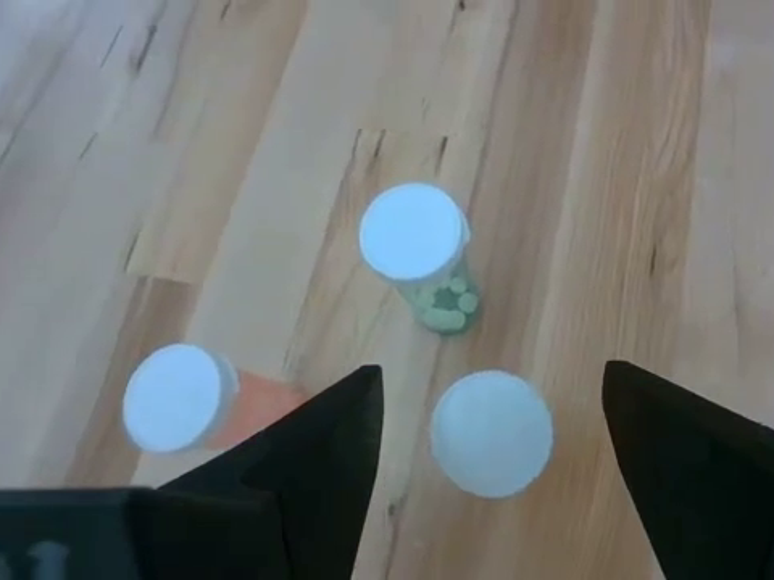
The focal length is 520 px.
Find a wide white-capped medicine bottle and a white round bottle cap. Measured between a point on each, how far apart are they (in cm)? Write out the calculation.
Wide white-capped medicine bottle: pixel (413, 231), depth ≈ 12.8 cm
White round bottle cap: pixel (492, 416), depth ≈ 11.2 cm
Difference in the image plane ≈ 4.5 cm
Depth difference = 12.8 - 11.2 = 1.6 cm
Total distance = √(difference in the image plane² + depth difference²) = √(4.5² + 1.6²) = 4.8 cm
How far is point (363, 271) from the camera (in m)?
0.20
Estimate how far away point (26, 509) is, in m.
0.04
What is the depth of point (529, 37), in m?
0.22
